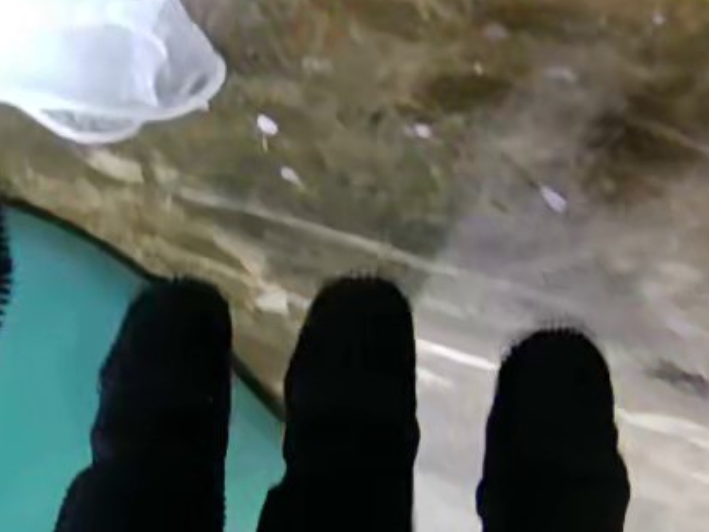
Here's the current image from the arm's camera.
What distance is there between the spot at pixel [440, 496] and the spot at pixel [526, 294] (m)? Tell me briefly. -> Around 0.200m, point to point.
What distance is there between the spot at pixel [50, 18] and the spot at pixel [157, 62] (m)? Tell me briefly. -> Around 0.018m, point to point.
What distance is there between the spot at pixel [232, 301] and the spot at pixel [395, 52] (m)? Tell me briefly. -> Around 0.127m, point to point.
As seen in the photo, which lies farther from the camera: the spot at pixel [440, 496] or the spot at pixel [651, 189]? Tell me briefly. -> Farther: the spot at pixel [440, 496]
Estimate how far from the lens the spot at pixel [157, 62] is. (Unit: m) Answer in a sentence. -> The depth is 0.152m.
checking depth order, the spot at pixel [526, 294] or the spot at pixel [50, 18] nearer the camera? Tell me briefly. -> Going with the spot at pixel [50, 18].
